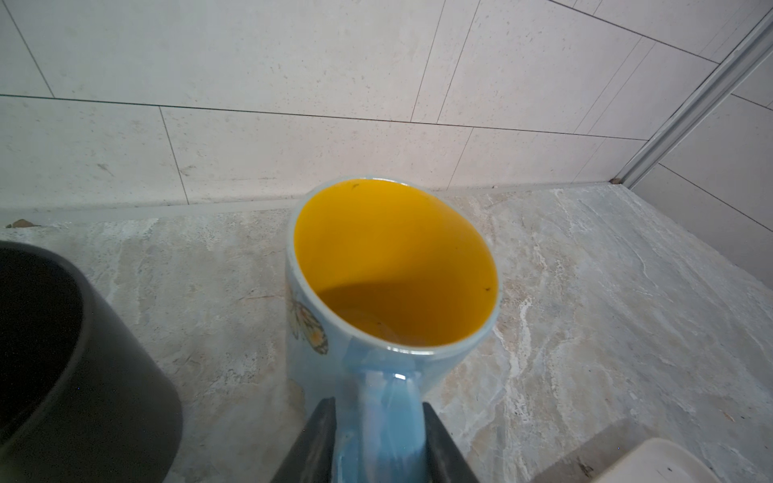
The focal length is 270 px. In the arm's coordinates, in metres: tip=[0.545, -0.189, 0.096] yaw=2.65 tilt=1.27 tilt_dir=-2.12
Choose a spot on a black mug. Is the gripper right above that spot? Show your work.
Black mug: at (89, 401)
Going straight down, the gripper lands at: (371, 413)
Error right in the image ≈ -0.085 m
Error up in the image ≈ -0.002 m
Image right, in the arm's axes = (cos(yaw), sin(yaw)) = (cos(2.65), sin(2.65)) = (-0.882, 0.472)
Image up, in the arm's axes = (-sin(yaw), cos(yaw)) = (-0.472, -0.882)
Move = error right × image right + error up × image up = -0.085 × (-0.882, 0.472) + (-0.002) × (-0.472, -0.882) = (0.076, -0.038) m
New position = tip + move = (0.545, -0.189) + (0.076, -0.038) = (0.621, -0.227) m
Distance to move = √(0.076² + (-0.038)²) = 0.085 m
Lined up (within 0.02 m)? 0.085 ≥ 0.02, so no
